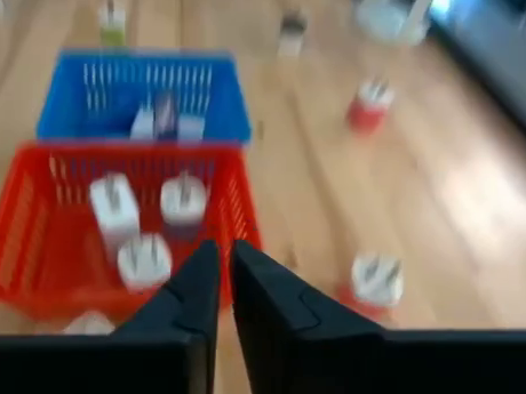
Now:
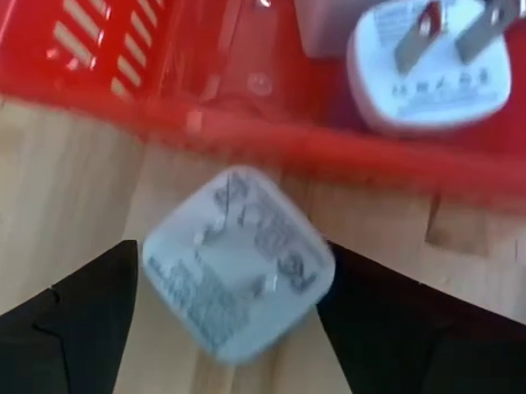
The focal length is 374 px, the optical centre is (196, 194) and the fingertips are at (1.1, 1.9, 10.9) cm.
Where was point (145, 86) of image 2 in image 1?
[35, 288]
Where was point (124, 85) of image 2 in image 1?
[25, 288]
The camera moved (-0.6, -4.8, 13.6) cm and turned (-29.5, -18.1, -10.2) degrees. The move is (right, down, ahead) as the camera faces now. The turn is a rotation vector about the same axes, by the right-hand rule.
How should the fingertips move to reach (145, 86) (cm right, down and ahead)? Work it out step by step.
Same point in image 1: (35, 288)
Lens distortion: small, but the shift is too small to rely on once the turn is undone
Depth ≈ 12.0 cm
Right of the camera = (x − centre x) × depth ÷ focal length = (145 − 196) × 12.0 ÷ 374 = -1.6 cm
Down from the camera = (y − centre y) × depth ÷ focal length = (86 − 194) × 12.0 ÷ 374 = -3.5 cm
Offset = (right, down, depth) − fingertips = (-1.6, -3.5, 12.0) − (1.1, 1.9, 10.9) = (-2.7, -5.4, 1.1) cm
Would closing now pinch that exact spot? no
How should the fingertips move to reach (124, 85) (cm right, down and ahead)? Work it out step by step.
Same point in image 1: (25, 288)
Lens distortion: small, but the shift is too small to rely on once the turn is undone
Depth ≈ 11.1 cm
Right of the camera = (x − centre x) × depth ÷ focal length = (124 − 196) × 11.1 ÷ 374 = -2.1 cm
Down from the camera = (y − centre y) × depth ÷ focal length = (85 − 194) × 11.1 ÷ 374 = -3.2 cm
Offset = (right, down, depth) − fingertips = (-2.1, -3.2, 11.1) − (1.1, 1.9, 10.9) = (-3.2, -5.1, 0.2) cm
Would closing now pinch that exact spot? no
